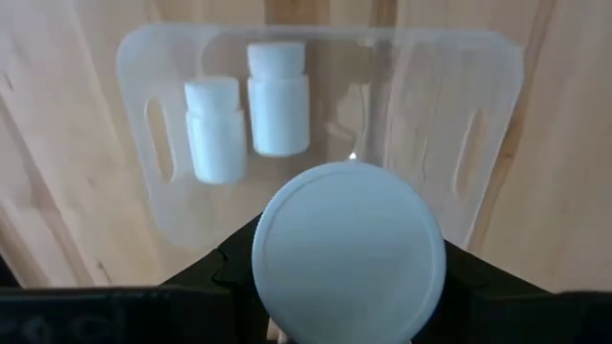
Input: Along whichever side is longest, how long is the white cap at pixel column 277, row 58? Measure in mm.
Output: 34
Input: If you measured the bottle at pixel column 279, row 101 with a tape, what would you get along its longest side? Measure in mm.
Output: 70
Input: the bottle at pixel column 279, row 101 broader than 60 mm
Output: no
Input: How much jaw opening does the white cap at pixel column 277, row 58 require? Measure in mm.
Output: 21
